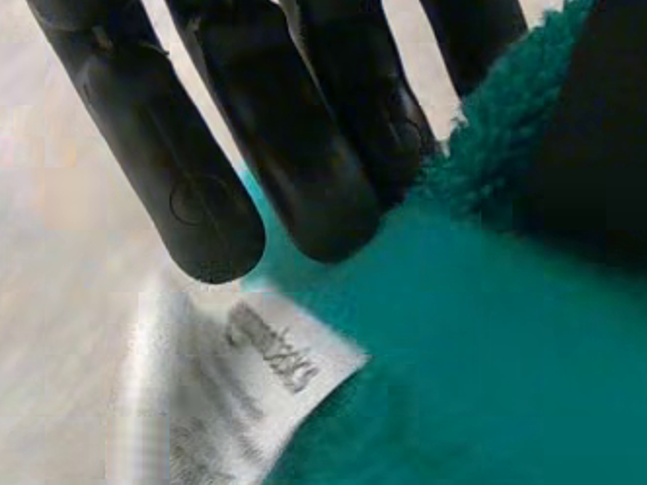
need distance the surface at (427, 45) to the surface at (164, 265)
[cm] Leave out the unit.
26.1
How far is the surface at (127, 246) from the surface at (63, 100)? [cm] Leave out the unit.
11.2
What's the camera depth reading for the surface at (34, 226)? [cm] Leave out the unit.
54.4
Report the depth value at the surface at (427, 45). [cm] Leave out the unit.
59.9
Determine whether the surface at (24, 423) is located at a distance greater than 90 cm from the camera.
no
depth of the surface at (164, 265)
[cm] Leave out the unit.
54.8
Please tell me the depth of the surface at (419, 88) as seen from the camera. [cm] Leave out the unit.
59.0
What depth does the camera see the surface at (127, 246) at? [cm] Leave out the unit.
54.8
